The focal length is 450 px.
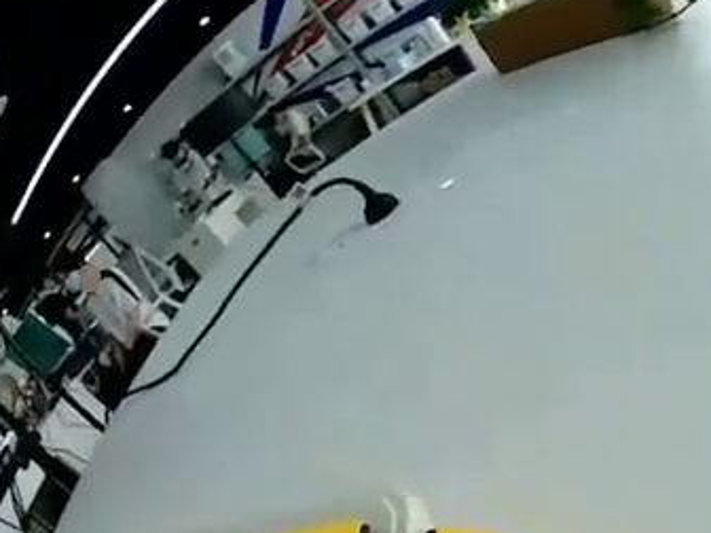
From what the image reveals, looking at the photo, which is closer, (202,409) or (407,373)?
(407,373)

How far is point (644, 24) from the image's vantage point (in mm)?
431

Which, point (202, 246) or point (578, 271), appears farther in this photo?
point (202, 246)

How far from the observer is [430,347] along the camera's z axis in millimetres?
225

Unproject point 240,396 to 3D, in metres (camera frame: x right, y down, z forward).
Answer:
(-0.092, 0.100, 0.336)

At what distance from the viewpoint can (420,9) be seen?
15.922 ft

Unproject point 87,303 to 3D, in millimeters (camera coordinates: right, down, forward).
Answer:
(-1596, 165, 2321)

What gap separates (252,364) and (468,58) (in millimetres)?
2796

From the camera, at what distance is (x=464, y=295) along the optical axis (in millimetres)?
243

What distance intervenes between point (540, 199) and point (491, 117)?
0.882 feet

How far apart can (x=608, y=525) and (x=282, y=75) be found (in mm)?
6426

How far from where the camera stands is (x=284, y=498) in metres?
0.20

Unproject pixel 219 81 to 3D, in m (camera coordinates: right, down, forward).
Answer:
(-2.008, -2.757, 5.988)

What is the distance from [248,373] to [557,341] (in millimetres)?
265

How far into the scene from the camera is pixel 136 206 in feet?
18.94

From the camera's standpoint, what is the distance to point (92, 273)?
7.720 ft

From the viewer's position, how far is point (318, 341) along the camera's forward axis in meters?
0.32

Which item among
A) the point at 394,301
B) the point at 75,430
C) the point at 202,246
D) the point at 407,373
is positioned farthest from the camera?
the point at 202,246

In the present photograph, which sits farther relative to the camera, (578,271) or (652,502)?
(578,271)

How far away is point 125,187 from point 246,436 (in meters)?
6.49

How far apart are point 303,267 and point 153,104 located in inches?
264.83

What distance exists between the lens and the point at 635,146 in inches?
9.55

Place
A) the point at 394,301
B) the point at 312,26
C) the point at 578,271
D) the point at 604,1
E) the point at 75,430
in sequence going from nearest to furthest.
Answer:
the point at 578,271 → the point at 394,301 → the point at 604,1 → the point at 75,430 → the point at 312,26
